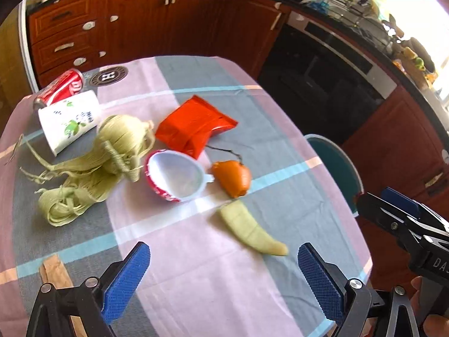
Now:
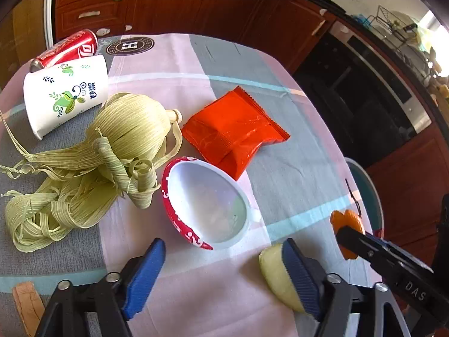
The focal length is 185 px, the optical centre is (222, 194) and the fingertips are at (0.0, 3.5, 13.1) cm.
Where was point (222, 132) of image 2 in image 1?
[182, 129]
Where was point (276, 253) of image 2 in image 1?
[234, 206]
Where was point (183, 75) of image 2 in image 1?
[153, 94]
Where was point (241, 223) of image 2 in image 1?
[199, 185]
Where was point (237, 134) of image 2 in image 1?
[193, 129]
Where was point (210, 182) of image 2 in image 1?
[178, 163]
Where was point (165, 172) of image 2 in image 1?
[146, 161]
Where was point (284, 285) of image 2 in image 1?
[247, 230]
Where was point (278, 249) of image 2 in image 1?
[236, 204]
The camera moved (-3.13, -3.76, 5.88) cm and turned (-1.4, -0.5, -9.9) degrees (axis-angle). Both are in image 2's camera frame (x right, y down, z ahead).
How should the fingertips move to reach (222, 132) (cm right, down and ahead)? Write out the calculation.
Match in image 1: (182, 129)
Lens distortion: too large to triangulate
Depth by eye ≈ 14.3 cm
Right of the camera ≈ 0.0 cm
Down from the camera ≈ -5.0 cm
Offset = (right, down, depth) - fingertips = (0.0, -5.0, 14.3) - (0.0, 3.5, 13.1) = (0.0, -8.5, 1.2) cm
Would the fingertips close on that exact spot? no
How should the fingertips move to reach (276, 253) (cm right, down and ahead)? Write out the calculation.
Match in image 1: (234, 206)
Lens distortion: too large to triangulate
Depth by eye ≈ 14.1 cm
Right of the camera ≈ 4.4 cm
Down from the camera ≈ 4.8 cm
Offset = (right, down, depth) - fingertips = (4.4, 4.8, 14.1) - (0.0, 3.5, 13.1) = (4.4, 1.3, 1.0) cm
Would the fingertips close on that exact spot? maybe
